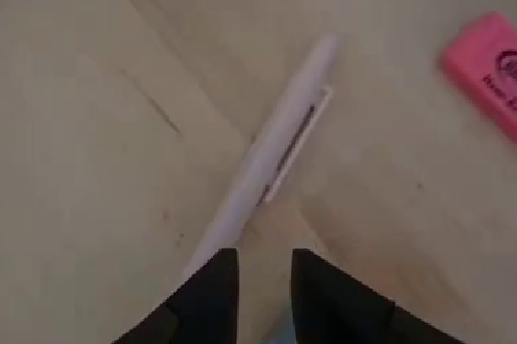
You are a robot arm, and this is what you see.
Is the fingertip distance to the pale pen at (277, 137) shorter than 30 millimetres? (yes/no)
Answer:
no
